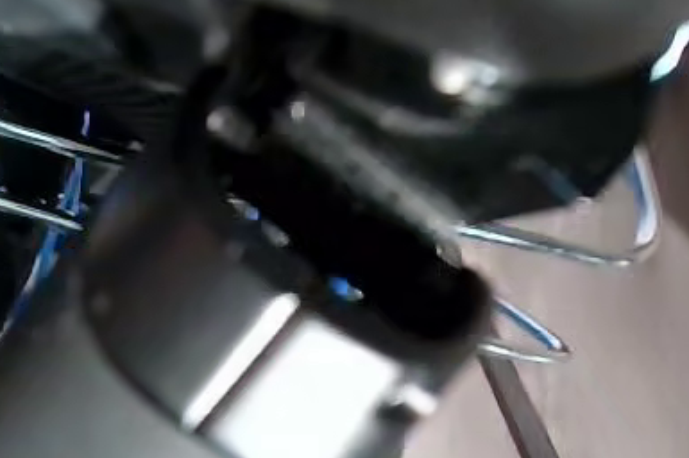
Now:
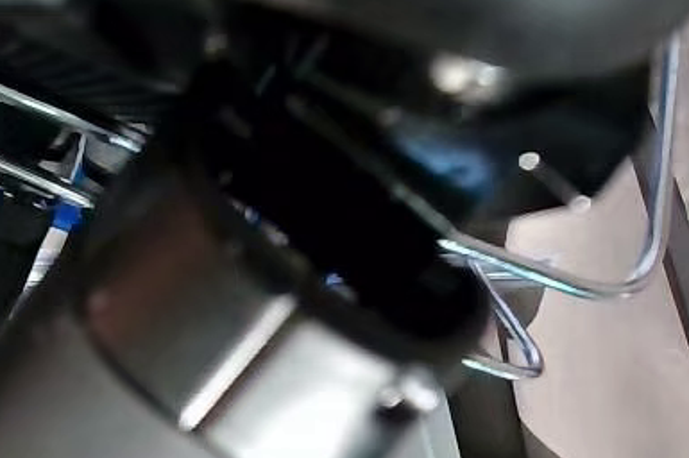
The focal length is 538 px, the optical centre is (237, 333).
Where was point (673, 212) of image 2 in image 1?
[507, 368]
